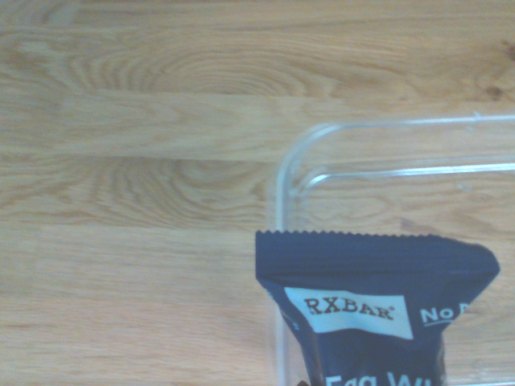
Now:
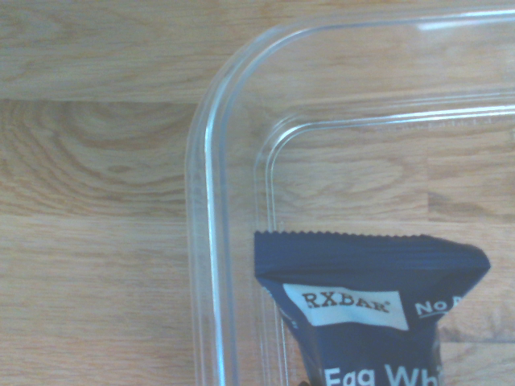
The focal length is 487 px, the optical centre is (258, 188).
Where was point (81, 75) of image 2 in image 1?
[188, 143]
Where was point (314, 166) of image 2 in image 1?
[330, 201]
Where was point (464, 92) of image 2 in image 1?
[426, 158]
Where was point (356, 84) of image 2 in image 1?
[357, 151]
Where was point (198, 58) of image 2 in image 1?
[259, 134]
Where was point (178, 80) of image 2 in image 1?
[246, 147]
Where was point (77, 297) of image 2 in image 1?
[178, 278]
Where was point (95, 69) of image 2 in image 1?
[196, 140]
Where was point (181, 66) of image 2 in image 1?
[248, 138]
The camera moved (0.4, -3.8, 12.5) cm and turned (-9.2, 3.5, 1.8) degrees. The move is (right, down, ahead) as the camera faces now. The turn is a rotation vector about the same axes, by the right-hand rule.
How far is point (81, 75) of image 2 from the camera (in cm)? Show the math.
Same point in image 1: (188, 143)
Lens distortion: small
Without the rotation = (188, 143) rotated by (9.2, -3.5, -1.8) degrees = (152, 64)
Parallax in x = 152 − 81 = 71 px
Pixels from centre = 152 − 258 = -106 px
Depth = (focal length × move right − pixels from centre × move ahead) / parallax = (487 × 0.4 − (-106) × 12.5) / 71 = (194.8 − (-1325)) / 71 = 1519.8 / 71 = 21.4 cm
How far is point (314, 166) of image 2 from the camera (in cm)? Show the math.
Same point in image 1: (330, 201)
Lens distortion: small
Without the rotation = (330, 201) rotated by (9.2, -3.5, -1.8) degrees = (299, 121)
Parallax in y = 121 − 166 = -45 px
Pixels from centre = 121 − 188 = -67 px
Depth = (focal length × move down − pixels from centre × move ahead) / parallax = (487 × (-3.8) − (-67) × 12.5) / (-45) = (-1850.6 − (-837.5)) / (-45) = -1013.1 / (-45) = 22.5 cm
